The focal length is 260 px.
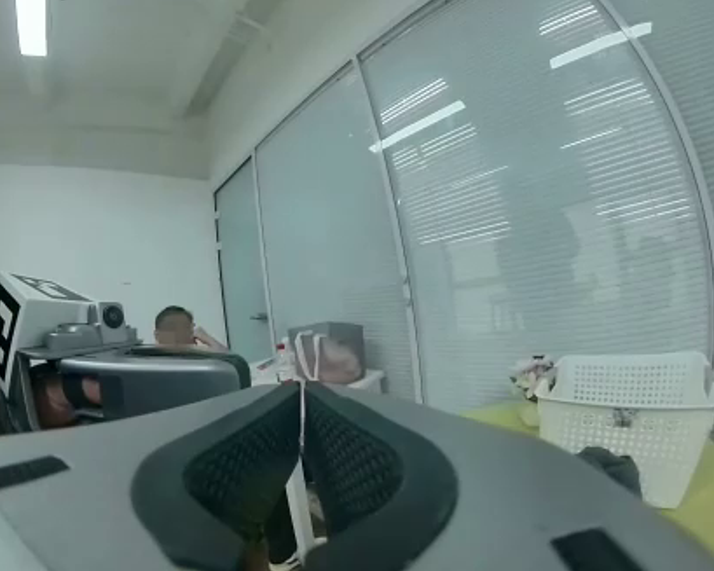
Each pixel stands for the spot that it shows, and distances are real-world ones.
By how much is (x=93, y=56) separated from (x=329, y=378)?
319.1cm

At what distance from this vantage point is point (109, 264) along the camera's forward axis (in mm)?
1670

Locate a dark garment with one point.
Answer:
[608,467]

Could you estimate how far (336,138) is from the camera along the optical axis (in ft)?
4.107

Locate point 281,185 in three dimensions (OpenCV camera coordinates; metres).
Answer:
(-0.473, -0.644, 1.571)

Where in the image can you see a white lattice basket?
(631, 425)

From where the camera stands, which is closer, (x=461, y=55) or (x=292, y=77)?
(x=461, y=55)

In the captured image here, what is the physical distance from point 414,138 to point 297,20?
139.8 centimetres

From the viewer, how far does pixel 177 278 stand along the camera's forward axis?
82.13 inches

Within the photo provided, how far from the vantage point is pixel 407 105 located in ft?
3.273

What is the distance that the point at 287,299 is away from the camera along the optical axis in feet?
5.414

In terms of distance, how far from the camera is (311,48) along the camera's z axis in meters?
1.243

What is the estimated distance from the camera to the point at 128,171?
68.83 inches

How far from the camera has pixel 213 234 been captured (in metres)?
2.333

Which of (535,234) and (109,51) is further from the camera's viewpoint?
(109,51)

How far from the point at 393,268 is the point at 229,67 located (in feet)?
8.303

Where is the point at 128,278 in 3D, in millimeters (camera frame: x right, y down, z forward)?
(-1991, -3, 1786)

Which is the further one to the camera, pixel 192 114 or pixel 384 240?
pixel 192 114

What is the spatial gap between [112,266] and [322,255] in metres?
1.944
